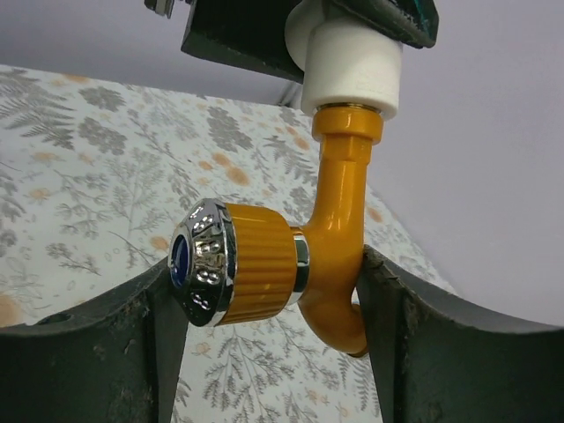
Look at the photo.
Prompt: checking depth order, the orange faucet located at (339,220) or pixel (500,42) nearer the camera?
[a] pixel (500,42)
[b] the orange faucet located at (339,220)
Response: b

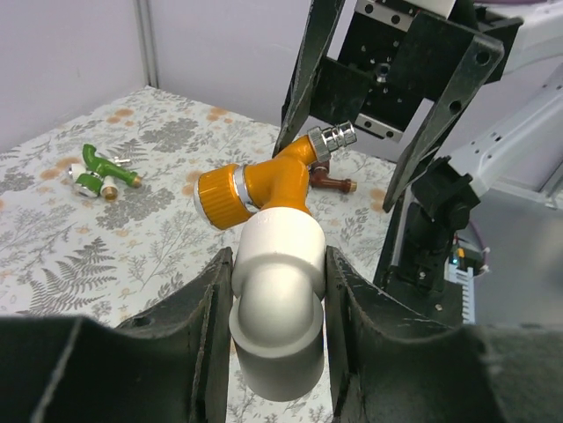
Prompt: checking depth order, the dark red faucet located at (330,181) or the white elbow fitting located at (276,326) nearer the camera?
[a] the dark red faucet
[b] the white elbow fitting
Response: b

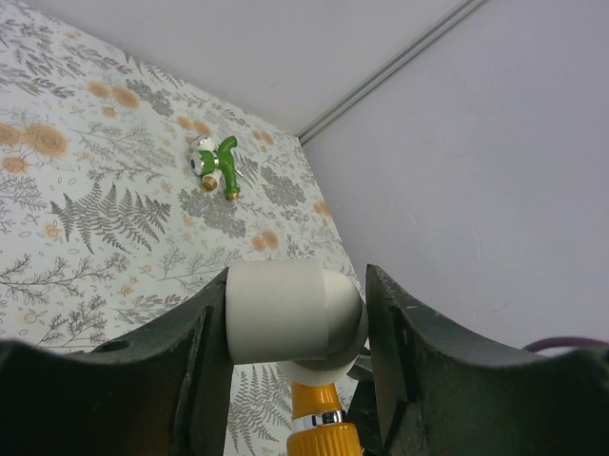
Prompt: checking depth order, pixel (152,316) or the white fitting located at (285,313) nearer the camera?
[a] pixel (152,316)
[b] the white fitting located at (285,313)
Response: b

